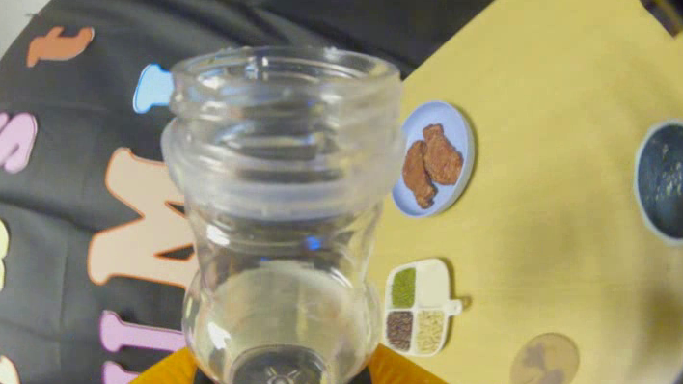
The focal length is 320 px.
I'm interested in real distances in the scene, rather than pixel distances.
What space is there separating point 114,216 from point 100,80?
48.8 centimetres

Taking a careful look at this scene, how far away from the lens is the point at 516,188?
1.139ft

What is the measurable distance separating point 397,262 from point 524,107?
34.1 centimetres

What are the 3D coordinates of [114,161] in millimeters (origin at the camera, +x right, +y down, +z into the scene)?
(-544, -97, 624)

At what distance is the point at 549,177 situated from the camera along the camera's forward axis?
0.308 meters

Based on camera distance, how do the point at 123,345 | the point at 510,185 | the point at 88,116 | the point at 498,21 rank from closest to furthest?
the point at 510,185, the point at 498,21, the point at 123,345, the point at 88,116

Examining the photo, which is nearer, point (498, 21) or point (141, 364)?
point (498, 21)

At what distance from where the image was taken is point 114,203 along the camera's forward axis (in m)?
0.609

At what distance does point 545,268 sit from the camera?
27.6cm

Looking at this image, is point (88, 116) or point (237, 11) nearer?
point (88, 116)

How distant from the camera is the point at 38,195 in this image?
539mm

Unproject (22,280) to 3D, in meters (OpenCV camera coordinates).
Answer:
(-0.805, 0.248, 0.465)

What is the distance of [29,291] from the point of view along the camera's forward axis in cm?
46.5

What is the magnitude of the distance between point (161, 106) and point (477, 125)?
73.9 centimetres

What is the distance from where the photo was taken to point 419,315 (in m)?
0.408

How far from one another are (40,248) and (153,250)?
0.337m

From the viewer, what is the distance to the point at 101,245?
0.566 metres

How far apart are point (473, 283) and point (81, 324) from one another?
0.826 m

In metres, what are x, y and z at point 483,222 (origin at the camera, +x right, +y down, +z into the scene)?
(0.186, 0.041, 0.381)

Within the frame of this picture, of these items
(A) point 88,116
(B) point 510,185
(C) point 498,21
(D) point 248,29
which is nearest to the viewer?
(B) point 510,185

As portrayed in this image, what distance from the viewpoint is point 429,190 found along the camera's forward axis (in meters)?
0.480

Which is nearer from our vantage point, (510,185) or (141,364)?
(510,185)

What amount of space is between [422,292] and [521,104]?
33.1cm
